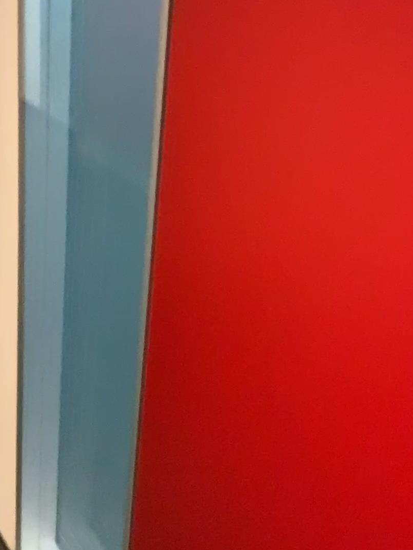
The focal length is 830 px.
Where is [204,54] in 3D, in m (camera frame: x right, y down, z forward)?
(0.00, -0.26, 0.97)

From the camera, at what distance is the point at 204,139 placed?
3.30 ft

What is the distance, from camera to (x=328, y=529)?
0.95 metres

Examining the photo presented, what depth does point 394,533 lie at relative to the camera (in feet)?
2.82

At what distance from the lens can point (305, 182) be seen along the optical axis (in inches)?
34.2

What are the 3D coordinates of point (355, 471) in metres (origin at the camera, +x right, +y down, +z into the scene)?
(0.16, 0.21, 0.89)

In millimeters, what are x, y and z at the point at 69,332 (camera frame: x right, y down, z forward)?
(-278, 116, 1720)

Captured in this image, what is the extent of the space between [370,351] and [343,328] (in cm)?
4

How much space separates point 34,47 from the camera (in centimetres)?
142

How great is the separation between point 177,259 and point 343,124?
374 millimetres

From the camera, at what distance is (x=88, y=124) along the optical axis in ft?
4.92

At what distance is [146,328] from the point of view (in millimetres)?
1205

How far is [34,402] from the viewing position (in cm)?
177

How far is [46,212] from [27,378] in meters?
0.37

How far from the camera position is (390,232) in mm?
780
